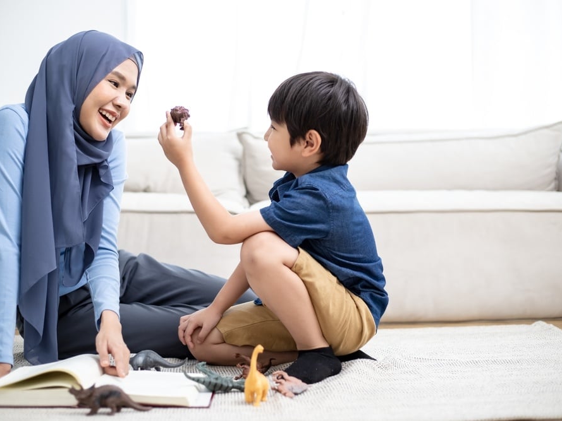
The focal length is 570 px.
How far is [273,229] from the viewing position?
3.75 ft

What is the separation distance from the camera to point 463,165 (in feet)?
7.63

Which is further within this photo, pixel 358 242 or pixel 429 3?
pixel 429 3

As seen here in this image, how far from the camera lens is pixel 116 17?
3.13m

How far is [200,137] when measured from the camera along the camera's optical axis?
242 cm

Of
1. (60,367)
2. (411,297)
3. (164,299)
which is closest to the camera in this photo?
(60,367)

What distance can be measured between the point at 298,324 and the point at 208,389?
0.72ft

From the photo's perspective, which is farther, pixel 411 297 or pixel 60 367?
pixel 411 297

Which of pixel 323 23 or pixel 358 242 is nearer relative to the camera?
pixel 358 242

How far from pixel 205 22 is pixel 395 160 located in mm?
1433

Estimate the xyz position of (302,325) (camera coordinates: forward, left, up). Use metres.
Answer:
(1.13, -0.04, -0.23)

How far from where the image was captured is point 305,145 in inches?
47.2

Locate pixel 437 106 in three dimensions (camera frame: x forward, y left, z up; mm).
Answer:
(3155, -866, 573)

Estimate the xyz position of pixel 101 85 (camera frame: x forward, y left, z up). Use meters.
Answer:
(1.25, 0.40, 0.28)

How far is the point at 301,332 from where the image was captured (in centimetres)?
114

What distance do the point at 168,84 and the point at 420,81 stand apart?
1385 mm

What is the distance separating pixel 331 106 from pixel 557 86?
2.38m

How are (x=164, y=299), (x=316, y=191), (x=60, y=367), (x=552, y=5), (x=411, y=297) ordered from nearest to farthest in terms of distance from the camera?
(x=60, y=367), (x=316, y=191), (x=164, y=299), (x=411, y=297), (x=552, y=5)

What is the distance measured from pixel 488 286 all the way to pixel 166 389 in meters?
1.29

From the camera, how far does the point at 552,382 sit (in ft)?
3.60

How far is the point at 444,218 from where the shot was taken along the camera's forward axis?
1.90m

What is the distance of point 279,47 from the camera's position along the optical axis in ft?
10.2

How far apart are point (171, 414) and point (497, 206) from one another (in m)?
1.41
